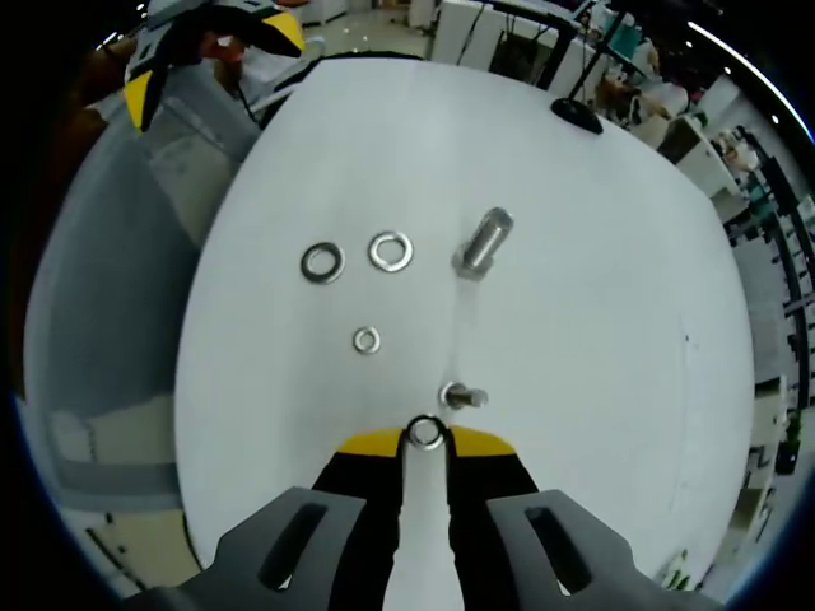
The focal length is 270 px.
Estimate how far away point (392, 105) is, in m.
0.275
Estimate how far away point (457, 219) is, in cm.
22.8
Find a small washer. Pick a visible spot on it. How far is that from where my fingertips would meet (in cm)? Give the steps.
Where the fingertips would meet: pixel (424, 433), depth ≈ 12.5 cm
Small washer: pixel (389, 236), depth ≈ 21.5 cm
Forward = object depth - fingertip depth = 21.5 - 12.5 = 9.0 cm
Right of the fingertips ≈ -2.7 cm
Down from the fingertips ≈ -12.3 cm
Total distance = √(forward² + right² + down²) = √(9.0² + (-2.7)² + (-12.3)²) = 15.5 cm
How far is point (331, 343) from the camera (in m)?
0.187
